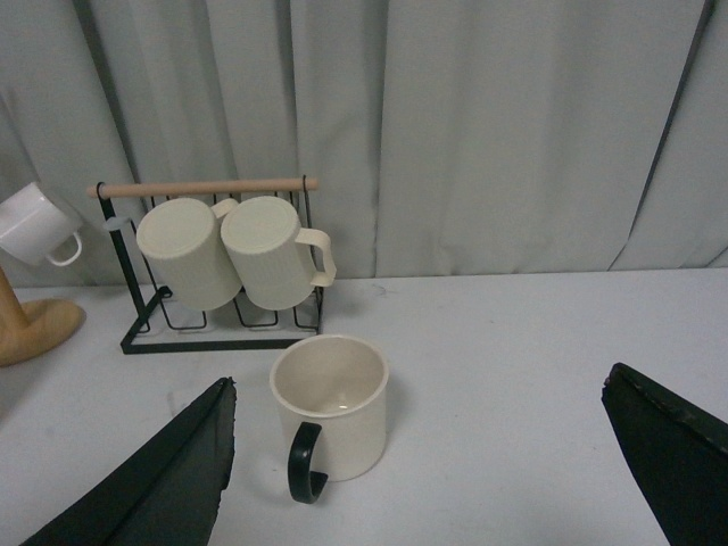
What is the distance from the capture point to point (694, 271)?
63.7 centimetres

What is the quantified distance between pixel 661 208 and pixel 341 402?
0.464 m

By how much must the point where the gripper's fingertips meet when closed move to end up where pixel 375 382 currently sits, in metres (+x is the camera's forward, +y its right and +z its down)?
(0.286, 0.002, 0.066)

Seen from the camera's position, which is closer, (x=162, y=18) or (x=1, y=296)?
(x=162, y=18)

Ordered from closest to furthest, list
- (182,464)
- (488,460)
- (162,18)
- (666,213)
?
(182,464), (488,460), (162,18), (666,213)

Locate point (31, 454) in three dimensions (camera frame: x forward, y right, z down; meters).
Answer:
(0.400, -0.297, 0.157)

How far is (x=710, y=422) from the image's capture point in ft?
0.243

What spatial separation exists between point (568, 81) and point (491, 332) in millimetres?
288

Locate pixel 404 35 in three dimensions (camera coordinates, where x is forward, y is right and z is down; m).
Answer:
(0.445, 0.039, -0.240)

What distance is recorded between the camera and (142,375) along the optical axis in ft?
1.586

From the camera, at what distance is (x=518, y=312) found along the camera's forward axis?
1.854 feet

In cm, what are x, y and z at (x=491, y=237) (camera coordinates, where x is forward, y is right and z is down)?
(59.8, 16.8, -5.5)

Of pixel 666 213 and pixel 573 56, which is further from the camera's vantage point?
pixel 666 213

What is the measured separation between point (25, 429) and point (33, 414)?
19 millimetres

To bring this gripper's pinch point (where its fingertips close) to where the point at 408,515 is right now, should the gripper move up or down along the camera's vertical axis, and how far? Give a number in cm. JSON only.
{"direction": "down", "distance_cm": 15.9}

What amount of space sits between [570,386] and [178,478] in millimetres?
452

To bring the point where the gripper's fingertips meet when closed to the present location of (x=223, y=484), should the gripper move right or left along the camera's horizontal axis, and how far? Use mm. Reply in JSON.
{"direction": "left", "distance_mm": 38}

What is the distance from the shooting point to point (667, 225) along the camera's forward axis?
582mm

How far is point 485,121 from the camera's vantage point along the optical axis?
50.3 cm

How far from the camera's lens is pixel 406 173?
0.530m

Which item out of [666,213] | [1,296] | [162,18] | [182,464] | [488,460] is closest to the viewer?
[182,464]

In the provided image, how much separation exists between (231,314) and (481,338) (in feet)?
0.981

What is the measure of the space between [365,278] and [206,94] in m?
0.303

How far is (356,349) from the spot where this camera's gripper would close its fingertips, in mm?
300

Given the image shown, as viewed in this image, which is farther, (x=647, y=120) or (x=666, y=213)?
(x=666, y=213)

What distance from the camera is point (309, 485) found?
317 millimetres

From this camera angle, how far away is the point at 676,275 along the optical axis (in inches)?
24.78
